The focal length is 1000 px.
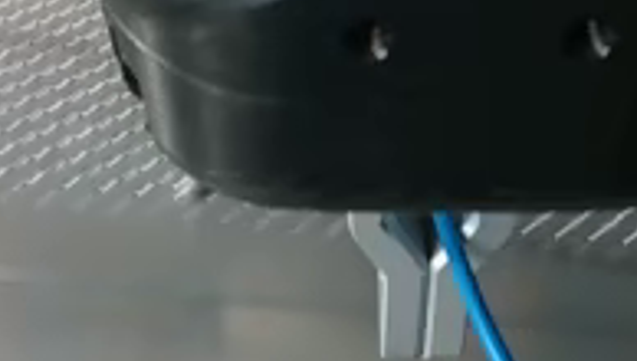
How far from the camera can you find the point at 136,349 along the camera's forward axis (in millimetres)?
487

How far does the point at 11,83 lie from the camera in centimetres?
61.4

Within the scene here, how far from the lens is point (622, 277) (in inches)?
21.65

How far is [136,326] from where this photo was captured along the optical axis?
49.8 centimetres

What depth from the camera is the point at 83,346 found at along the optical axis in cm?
48.7

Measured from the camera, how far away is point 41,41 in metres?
0.644

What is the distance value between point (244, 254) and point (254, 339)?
5.7 centimetres

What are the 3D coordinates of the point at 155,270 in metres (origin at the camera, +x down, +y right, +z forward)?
(0.047, -0.085, 0.524)

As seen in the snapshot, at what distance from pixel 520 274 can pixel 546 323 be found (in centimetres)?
3.5

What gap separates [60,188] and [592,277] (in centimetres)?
29.9

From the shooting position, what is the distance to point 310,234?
0.551 metres

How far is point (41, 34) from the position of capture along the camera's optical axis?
649 millimetres

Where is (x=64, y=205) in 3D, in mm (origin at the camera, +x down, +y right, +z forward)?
(14, -139, 550)

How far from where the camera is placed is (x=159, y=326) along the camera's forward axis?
499 mm

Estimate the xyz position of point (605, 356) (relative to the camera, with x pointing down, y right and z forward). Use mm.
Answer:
(91, 150, 511)
